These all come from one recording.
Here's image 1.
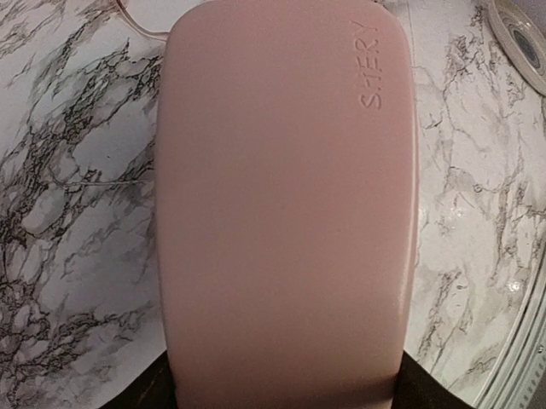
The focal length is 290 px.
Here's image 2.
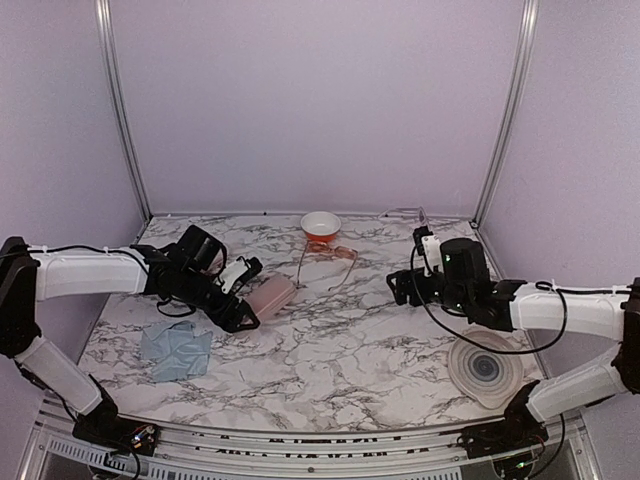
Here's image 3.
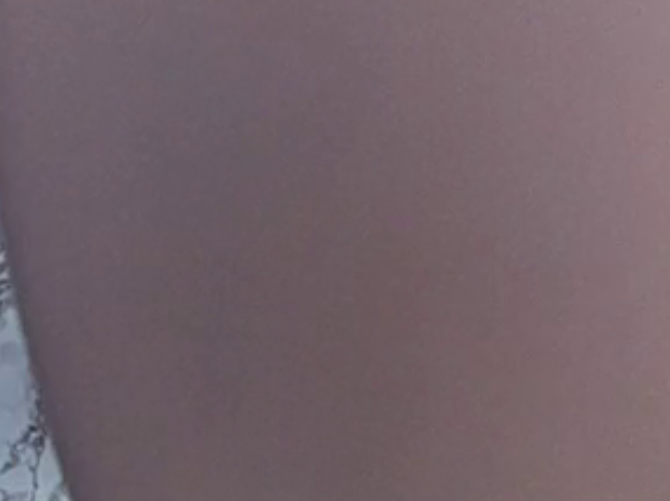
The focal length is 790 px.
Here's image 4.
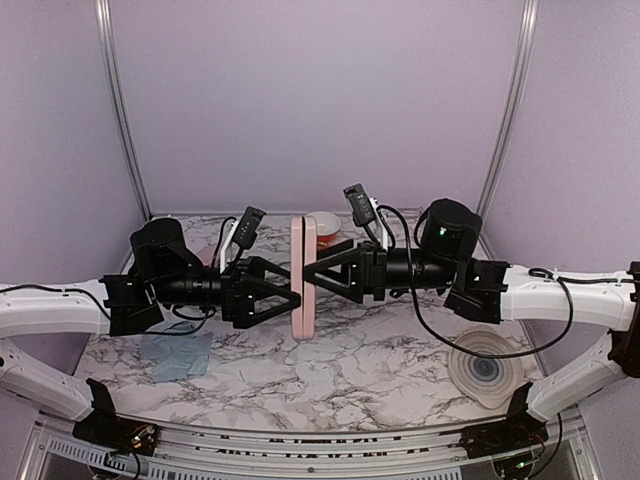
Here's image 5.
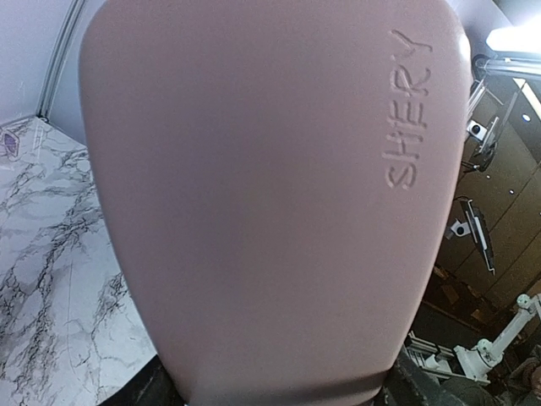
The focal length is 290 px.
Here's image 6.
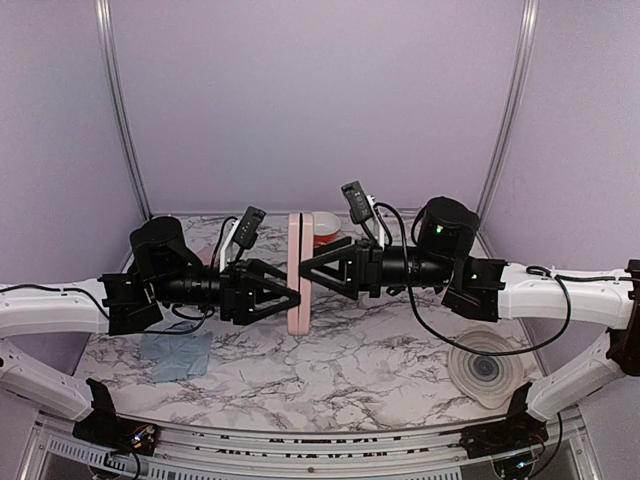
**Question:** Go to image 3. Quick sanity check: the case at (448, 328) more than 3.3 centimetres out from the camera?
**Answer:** Yes.

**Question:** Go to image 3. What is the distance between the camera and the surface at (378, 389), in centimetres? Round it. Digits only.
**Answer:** 6

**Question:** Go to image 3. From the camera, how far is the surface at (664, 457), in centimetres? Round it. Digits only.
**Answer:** 6

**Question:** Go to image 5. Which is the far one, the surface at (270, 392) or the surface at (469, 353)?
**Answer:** surface at (469, 353)

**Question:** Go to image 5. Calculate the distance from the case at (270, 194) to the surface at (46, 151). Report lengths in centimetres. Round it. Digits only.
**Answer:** 71

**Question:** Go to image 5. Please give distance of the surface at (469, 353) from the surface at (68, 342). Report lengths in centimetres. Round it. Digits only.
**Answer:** 106

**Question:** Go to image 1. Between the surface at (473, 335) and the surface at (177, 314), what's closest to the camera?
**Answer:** surface at (177, 314)

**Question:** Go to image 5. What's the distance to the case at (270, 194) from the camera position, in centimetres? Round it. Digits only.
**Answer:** 5

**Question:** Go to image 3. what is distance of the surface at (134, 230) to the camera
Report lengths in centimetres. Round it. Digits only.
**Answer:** 5

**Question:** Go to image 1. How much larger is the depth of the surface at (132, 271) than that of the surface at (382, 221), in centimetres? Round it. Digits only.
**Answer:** 8

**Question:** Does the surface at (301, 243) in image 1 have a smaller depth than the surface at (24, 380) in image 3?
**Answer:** Yes.

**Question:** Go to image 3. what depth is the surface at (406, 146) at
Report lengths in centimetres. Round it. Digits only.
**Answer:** 5

